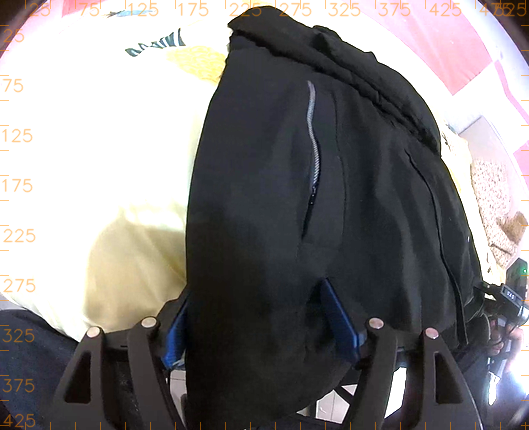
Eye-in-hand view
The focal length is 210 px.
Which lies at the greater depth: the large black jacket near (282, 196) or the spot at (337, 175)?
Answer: the spot at (337, 175)
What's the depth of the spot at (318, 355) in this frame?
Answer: approx. 0.089 m
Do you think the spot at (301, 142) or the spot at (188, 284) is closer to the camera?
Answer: the spot at (188, 284)
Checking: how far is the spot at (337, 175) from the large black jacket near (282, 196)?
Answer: approx. 0.054 m
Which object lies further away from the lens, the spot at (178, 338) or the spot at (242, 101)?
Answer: the spot at (242, 101)
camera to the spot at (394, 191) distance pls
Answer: approx. 0.163 m
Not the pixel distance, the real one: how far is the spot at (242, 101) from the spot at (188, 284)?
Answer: approx. 0.136 m
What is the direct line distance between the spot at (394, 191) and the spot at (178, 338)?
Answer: approx. 0.194 m
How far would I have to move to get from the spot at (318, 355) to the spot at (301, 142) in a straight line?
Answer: approx. 0.134 m
